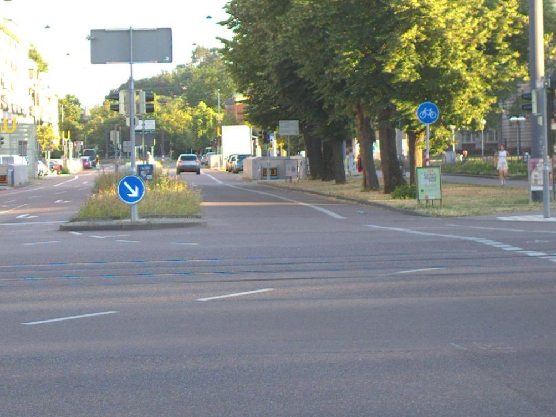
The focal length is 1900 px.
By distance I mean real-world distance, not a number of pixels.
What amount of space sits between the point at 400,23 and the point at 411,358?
147 feet

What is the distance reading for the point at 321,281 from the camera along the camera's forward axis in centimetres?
2232

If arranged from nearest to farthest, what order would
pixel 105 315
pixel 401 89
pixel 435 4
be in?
pixel 105 315 → pixel 435 4 → pixel 401 89

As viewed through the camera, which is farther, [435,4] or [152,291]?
[435,4]

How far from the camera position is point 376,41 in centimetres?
5975

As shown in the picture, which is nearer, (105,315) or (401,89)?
(105,315)

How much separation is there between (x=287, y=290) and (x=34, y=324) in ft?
13.6

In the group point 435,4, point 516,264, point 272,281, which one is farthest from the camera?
point 435,4

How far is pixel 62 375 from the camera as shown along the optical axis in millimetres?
13672

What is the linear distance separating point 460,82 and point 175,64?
14405mm

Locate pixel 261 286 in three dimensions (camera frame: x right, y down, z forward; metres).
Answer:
(-0.19, 0.88, 21.63)

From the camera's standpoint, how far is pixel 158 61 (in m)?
46.0

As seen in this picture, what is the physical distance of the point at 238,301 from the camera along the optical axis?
19.8 metres

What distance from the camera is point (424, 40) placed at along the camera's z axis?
186 ft

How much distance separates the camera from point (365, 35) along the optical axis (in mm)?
59834

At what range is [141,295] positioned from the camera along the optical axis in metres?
20.8

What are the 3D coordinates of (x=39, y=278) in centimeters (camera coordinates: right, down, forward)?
(-305, 88, 2410)

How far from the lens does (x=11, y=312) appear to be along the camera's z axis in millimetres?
18721

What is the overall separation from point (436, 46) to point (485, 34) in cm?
161

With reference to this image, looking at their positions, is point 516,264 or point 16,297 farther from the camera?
point 516,264

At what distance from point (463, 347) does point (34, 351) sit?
3473mm

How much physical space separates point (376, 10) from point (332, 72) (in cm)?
1438

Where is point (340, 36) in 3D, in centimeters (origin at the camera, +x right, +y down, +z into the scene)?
(209, -575, 6408)
